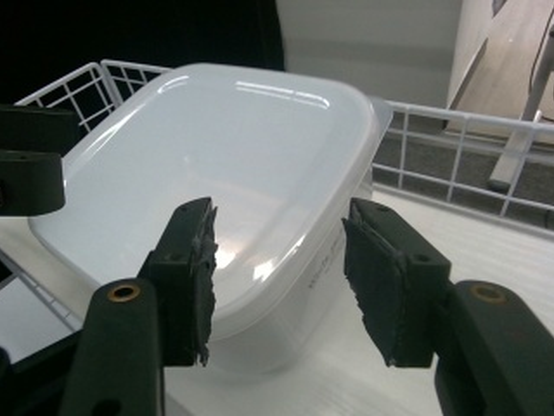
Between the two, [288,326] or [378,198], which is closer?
[288,326]

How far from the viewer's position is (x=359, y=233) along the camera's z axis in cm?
8.4

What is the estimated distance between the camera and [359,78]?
1733 millimetres

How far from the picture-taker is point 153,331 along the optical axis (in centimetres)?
5.9

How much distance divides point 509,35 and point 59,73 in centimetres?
225.0

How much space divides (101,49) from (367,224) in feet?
4.307

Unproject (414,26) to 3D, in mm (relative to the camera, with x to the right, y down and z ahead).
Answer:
(514, -681, 1450)

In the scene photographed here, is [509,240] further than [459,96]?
No

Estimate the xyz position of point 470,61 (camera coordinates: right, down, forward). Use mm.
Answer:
(879, -670, 1782)

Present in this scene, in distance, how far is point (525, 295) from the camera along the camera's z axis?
0.162 m

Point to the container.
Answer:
(229, 163)

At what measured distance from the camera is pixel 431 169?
4.982ft

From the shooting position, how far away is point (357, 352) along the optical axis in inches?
5.96

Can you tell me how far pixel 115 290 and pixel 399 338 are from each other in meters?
0.052

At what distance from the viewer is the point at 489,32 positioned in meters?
2.199

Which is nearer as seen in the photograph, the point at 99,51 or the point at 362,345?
the point at 362,345

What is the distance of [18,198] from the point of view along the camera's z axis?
0.421ft

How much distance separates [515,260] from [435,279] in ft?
0.437
